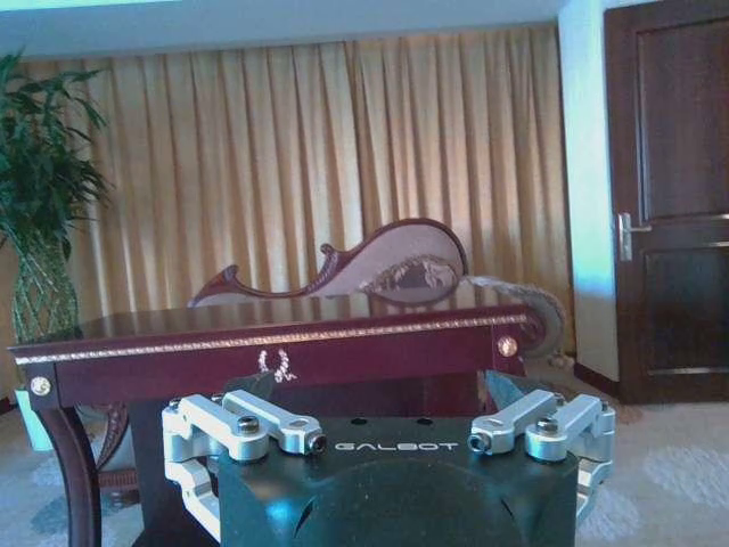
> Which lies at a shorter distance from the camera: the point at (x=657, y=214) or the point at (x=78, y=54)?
point at (x=657, y=214)
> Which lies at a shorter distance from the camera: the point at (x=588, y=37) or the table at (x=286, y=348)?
table at (x=286, y=348)
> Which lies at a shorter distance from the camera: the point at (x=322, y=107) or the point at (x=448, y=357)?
point at (x=448, y=357)
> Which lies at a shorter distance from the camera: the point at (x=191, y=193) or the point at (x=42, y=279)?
point at (x=42, y=279)
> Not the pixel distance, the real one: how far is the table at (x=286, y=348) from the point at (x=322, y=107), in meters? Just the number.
2.45
